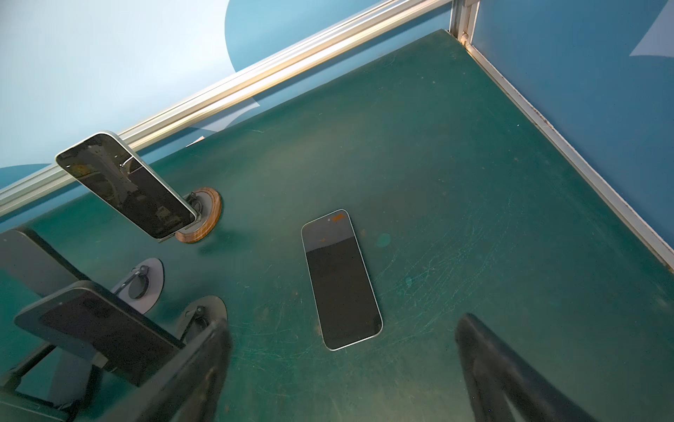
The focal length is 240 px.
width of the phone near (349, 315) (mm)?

about 71mm

